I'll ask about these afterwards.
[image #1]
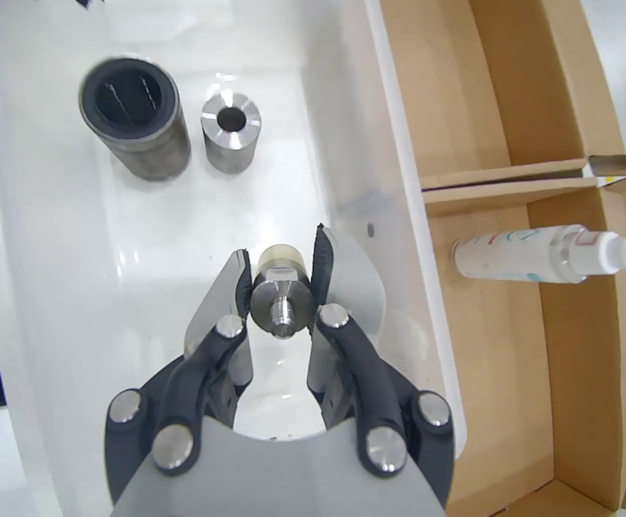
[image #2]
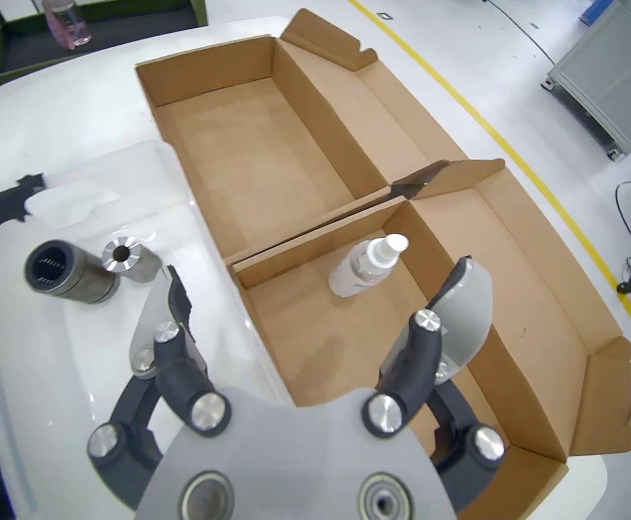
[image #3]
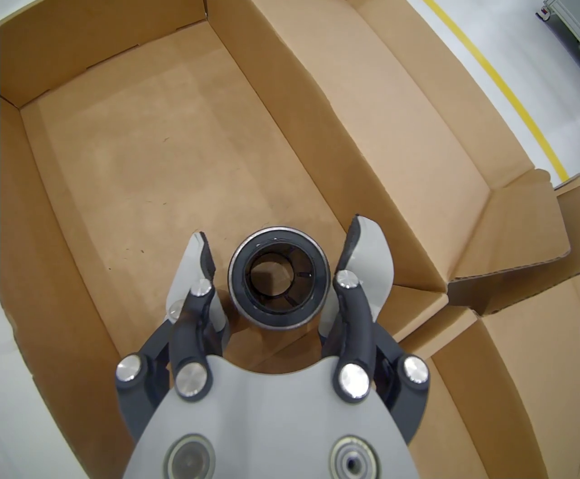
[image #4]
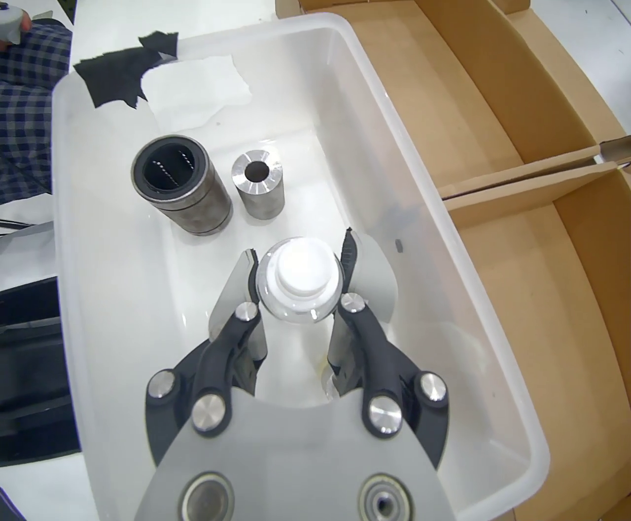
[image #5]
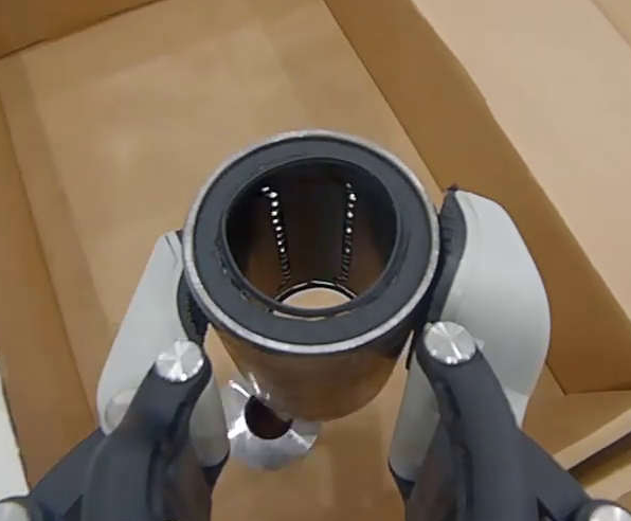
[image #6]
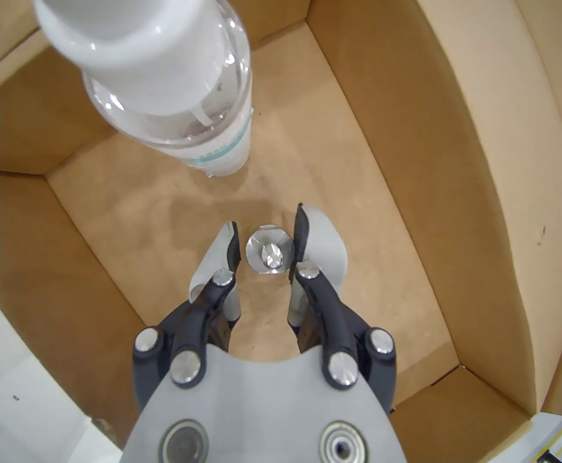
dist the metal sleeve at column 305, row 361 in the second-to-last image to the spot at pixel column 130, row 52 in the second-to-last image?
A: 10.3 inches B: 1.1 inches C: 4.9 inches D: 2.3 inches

A

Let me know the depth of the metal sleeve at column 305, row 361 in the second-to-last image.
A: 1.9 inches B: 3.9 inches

B

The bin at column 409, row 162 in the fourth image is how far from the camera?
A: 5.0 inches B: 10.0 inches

A

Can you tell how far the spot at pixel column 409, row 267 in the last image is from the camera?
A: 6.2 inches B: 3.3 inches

A

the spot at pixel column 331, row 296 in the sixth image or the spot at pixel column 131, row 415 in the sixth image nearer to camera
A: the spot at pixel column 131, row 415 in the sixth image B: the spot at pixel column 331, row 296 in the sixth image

B

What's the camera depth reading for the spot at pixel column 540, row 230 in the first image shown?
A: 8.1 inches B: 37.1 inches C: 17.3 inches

A

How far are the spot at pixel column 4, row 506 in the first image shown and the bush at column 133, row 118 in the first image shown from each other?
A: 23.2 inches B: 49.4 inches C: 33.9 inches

A

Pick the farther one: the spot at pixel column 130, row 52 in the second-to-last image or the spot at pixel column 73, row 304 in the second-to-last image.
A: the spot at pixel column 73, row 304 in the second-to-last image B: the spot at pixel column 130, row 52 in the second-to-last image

B

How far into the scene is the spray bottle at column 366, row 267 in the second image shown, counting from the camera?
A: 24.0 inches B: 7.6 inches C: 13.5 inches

B

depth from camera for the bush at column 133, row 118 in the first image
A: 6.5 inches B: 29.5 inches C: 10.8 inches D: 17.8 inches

A

